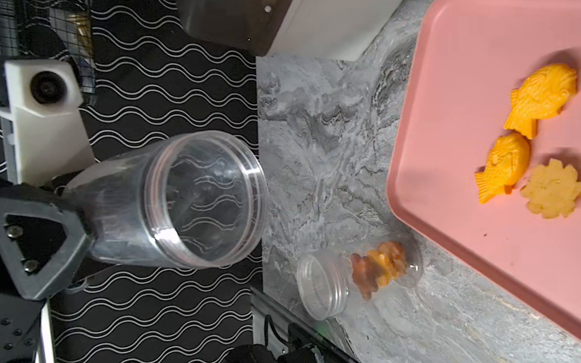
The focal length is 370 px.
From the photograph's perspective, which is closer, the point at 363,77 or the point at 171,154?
the point at 171,154

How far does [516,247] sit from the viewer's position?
290 mm

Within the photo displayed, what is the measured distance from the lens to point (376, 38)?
0.454 metres

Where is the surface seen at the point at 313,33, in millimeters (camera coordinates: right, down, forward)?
(28, -146, 406)

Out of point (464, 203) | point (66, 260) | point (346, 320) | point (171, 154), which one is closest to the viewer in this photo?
point (171, 154)

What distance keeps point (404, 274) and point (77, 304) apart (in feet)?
2.021

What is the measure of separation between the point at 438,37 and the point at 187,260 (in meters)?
0.317

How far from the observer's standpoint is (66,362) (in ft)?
2.349

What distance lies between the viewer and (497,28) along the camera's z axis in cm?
30.6

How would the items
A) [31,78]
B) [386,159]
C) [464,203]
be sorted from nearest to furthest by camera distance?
[31,78] → [464,203] → [386,159]

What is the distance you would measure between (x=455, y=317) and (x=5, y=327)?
39.8 cm

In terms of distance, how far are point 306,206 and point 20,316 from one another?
1.282 ft

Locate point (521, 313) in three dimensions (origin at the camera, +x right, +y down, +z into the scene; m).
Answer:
(0.205, 0.109, 0.289)

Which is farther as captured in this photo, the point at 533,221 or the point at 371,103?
the point at 371,103

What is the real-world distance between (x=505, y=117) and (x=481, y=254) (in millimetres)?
120

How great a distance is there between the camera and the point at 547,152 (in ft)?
0.879

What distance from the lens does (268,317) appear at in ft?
2.507

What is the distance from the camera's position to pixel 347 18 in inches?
15.79

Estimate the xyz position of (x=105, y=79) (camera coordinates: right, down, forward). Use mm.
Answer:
(-320, -164, 736)

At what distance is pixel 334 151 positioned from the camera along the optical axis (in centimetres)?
54.5

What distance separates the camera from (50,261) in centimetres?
25.1

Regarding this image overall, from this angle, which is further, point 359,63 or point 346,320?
point 346,320

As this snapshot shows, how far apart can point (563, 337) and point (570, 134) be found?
15.2cm
